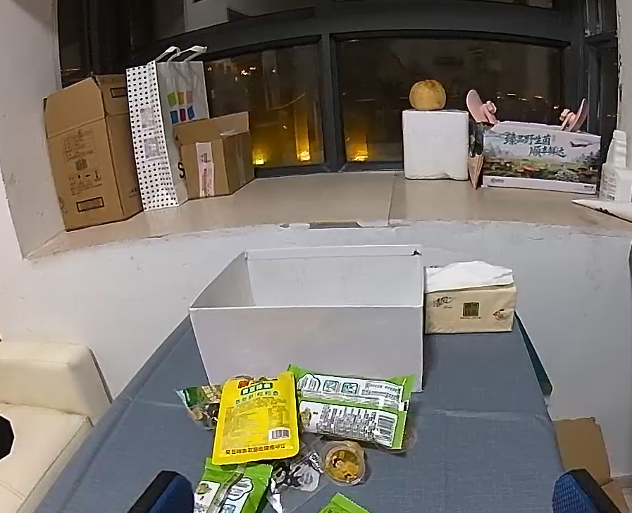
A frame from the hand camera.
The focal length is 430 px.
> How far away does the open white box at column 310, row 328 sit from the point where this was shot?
About 49 cm
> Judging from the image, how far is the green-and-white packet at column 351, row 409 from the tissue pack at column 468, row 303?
About 27 cm
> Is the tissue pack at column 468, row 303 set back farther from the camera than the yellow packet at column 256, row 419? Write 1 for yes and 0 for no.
1
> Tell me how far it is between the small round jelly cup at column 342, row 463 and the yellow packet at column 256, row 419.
About 10 cm
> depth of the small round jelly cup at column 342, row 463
About 38 cm
